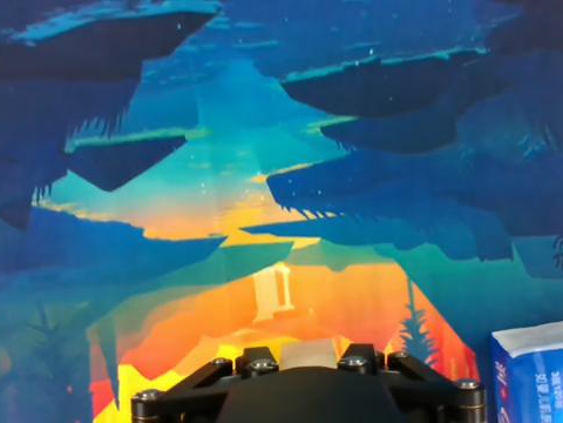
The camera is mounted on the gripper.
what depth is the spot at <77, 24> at 29.4 cm.
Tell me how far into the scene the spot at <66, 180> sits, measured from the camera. 29.9 cm.
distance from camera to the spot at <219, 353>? 30.2 cm.
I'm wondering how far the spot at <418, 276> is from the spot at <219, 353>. 12.1 cm.
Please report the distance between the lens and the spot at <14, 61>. 29.6 cm.
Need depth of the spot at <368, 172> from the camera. 29.5 cm.
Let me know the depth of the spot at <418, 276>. 29.8 cm.
